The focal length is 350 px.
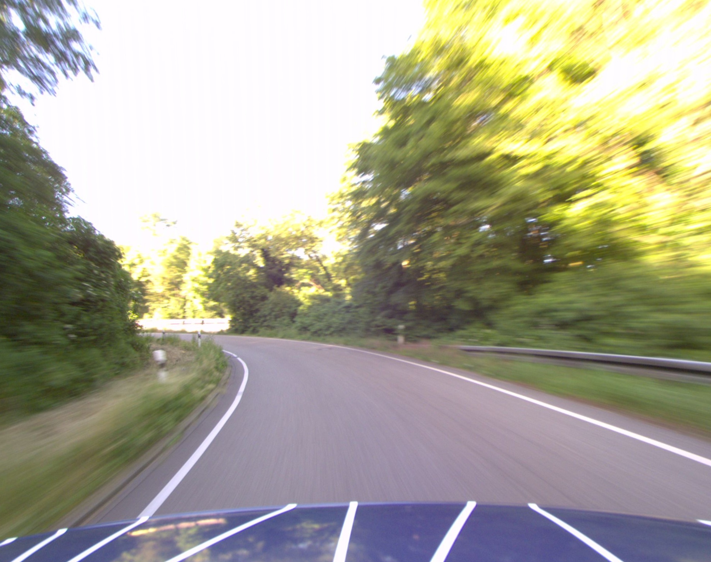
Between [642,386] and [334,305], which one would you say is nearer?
[642,386]

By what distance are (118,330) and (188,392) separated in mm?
9240

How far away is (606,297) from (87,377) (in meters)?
13.4

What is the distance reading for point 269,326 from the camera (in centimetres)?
3340

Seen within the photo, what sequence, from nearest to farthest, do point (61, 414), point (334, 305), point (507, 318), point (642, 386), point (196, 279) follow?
point (642, 386), point (61, 414), point (507, 318), point (334, 305), point (196, 279)

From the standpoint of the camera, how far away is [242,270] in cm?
3677

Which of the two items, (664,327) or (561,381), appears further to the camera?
(664,327)

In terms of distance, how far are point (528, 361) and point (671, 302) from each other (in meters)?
2.71

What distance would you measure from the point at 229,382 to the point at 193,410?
12.4 ft

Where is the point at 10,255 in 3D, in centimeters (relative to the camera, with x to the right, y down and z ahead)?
(-733, -50, 753)

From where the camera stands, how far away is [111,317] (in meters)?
13.6

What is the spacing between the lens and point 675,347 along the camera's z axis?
22.7ft

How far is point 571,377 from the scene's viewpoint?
6366 millimetres

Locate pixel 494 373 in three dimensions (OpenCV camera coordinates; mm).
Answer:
(3331, 2231, 8110)

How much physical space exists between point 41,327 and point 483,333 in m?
13.7

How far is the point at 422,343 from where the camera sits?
1429 cm

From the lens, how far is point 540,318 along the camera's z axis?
9246mm

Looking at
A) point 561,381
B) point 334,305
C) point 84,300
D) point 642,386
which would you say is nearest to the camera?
point 642,386

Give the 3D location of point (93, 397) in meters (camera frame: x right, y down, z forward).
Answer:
(-7.07, 3.17, 9.04)

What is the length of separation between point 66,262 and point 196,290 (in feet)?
238

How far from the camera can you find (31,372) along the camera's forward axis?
24.2ft

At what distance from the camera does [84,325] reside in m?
11.3

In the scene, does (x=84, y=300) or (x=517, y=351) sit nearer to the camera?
(x=517, y=351)
